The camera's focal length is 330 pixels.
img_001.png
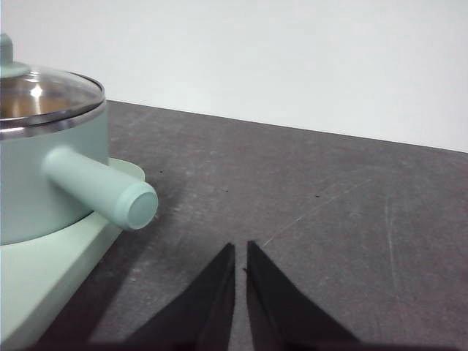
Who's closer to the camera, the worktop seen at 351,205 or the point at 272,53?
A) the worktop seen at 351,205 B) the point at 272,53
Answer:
A
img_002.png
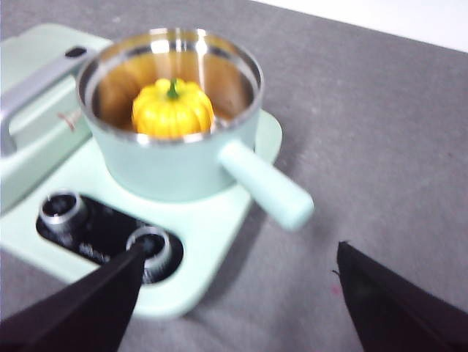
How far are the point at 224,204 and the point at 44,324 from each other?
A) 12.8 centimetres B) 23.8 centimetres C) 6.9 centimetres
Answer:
B
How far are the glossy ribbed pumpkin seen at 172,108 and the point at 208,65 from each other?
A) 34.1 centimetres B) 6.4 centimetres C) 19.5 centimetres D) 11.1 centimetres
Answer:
B
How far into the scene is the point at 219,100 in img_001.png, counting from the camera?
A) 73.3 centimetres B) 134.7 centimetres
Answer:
A
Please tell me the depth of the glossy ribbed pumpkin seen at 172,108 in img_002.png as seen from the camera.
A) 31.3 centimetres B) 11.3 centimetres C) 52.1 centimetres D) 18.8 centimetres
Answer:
A
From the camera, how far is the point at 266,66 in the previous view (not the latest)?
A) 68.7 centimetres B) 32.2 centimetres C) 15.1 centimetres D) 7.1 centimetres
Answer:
A
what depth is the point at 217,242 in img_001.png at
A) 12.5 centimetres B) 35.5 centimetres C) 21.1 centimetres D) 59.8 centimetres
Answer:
B
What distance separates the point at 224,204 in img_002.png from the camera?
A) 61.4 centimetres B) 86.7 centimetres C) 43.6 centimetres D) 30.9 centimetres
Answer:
D
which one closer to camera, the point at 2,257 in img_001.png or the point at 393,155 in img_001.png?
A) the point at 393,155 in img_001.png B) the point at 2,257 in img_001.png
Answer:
B
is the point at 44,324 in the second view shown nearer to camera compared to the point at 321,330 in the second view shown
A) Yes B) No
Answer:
A
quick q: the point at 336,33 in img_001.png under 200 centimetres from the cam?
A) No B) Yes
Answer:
B
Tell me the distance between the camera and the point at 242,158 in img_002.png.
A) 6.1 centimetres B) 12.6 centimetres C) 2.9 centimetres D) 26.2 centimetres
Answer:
D
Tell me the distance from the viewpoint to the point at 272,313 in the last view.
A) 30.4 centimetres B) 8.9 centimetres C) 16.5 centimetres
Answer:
A
